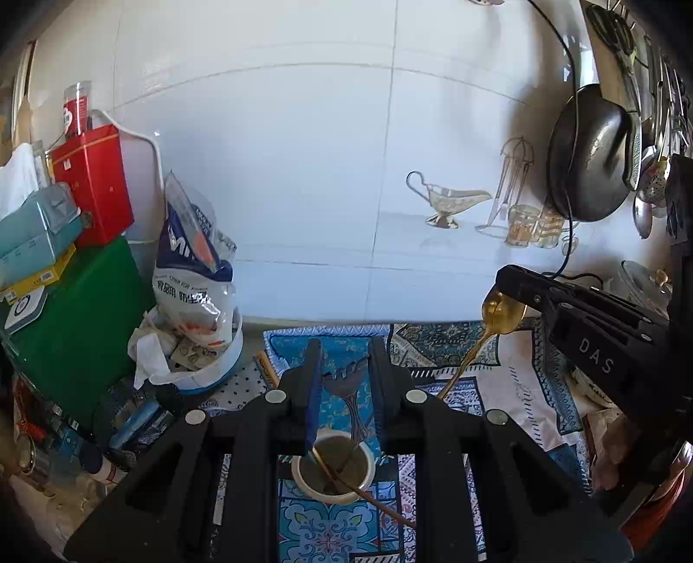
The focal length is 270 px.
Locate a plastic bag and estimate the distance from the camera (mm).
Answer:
[195,303], 315 mm

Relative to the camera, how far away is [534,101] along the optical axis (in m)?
0.240

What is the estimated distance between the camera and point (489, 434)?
2.26 inches

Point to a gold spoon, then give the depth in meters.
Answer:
(502, 315), 0.157 meters

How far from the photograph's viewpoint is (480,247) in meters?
0.390

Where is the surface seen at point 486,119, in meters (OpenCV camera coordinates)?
(0.185, -0.212, 0.271)

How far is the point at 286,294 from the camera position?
45.2cm

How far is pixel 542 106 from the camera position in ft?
0.794

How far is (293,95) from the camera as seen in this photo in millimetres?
267

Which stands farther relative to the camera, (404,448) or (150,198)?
(150,198)

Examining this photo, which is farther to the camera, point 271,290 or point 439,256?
point 271,290

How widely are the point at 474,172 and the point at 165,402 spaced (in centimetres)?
55.7

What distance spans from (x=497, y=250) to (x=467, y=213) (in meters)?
0.094

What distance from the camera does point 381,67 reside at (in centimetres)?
24.4

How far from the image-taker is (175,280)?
1.014 ft

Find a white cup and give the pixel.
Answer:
[332, 493]

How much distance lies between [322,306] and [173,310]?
25.2cm

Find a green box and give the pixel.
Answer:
(82, 328)

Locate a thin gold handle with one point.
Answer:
(381, 504)

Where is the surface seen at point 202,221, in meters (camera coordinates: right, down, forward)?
(-0.174, -0.069, 0.281)

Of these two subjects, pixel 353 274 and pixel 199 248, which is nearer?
pixel 199 248

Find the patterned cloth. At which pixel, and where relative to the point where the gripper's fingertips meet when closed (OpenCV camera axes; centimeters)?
(519, 389), offset (34.1, 18.4, 28.0)

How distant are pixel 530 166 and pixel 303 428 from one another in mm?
426
